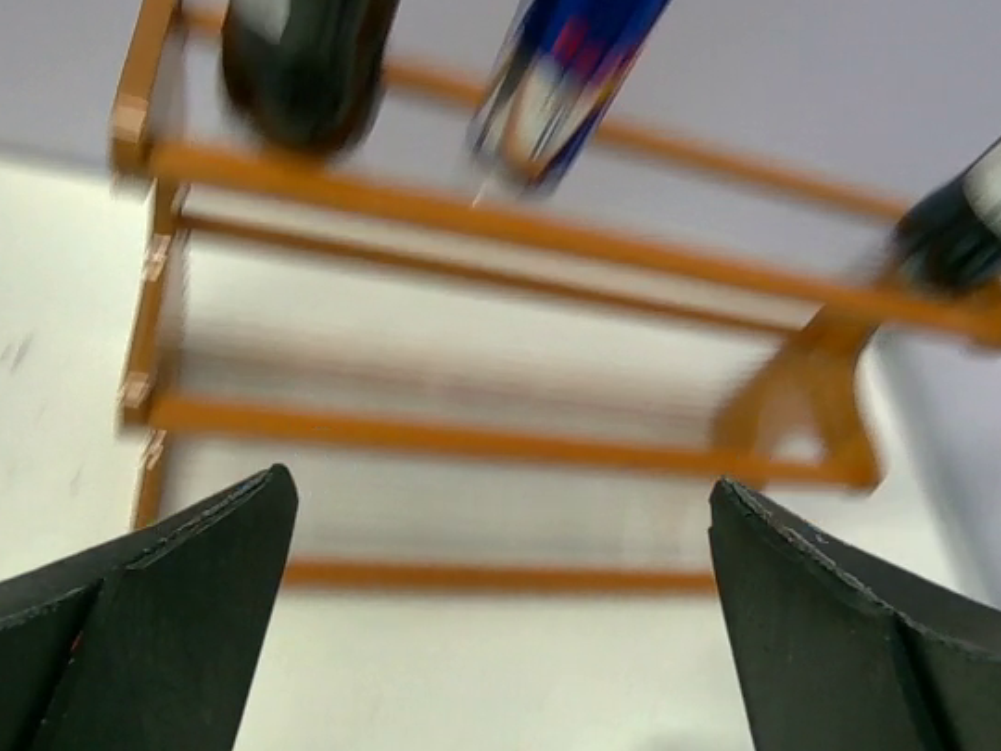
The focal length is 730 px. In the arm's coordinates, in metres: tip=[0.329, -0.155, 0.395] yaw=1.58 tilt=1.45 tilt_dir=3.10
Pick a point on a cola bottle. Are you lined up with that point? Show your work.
Cola bottle: pixel (310, 49)
Where the gripper would land if lowered vertically: (281, 729)
Offset right in the picture ≈ -0.062 m, ignoring height (the point only appears right of the landing spot because of the viewpoint)
Offset up in the picture ≈ 0.178 m
Picture right, in the arm's axes = (cos(yaw), sin(yaw)) = (cos(1.58), sin(1.58)) = (-0.009, 1.000)
Picture up, in the arm's axes = (-sin(yaw), cos(yaw)) = (-1.000, -0.009)
Move = offset right * picture right + offset up * picture up = -0.062 * (-0.009, 1.000) + 0.178 * (-1.000, -0.009) = (-0.177, -0.064) m
New position = tip + move = (0.329, -0.155) + (-0.177, -0.064) = (0.152, -0.219) m
Distance to move = sqrt((-0.177)^2 + (-0.064)^2) = 0.188 m
Lined up (within 0.02 m)? 0.188 >= 0.02, so no
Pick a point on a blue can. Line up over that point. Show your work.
Blue can: pixel (579, 49)
Where the gripper would land if lowered vertically: (281, 729)
Offset right in the picture ≈ 0.031 m
Offset up in the picture ≈ 0.194 m
Picture right, in the arm's axes = (cos(yaw), sin(yaw)) = (cos(1.58), sin(1.58)) = (-0.009, 1.000)
Picture up, in the arm's axes = (-sin(yaw), cos(yaw)) = (-1.000, -0.009)
Move = offset right * picture right + offset up * picture up = 0.031 * (-0.009, 1.000) + 0.194 * (-1.000, -0.009) = (-0.194, 0.029) m
New position = tip + move = (0.329, -0.155) + (-0.194, 0.029) = (0.135, -0.126) m
Distance to move = sqrt((-0.194)^2 + 0.029^2) = 0.196 m
Already lined up (within 0.02 m)? 0.196 >= 0.02, so no
